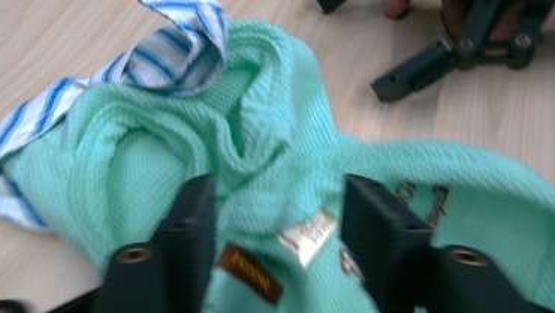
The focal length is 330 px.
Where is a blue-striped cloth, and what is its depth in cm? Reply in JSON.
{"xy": [172, 63], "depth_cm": 15.0}
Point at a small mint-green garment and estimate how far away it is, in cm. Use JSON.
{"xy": [100, 174], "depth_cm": 14.0}
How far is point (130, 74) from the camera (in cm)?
15.1
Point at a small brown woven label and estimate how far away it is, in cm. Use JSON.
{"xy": [237, 261], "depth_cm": 13.2}
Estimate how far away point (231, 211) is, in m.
0.129
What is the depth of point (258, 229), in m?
0.128
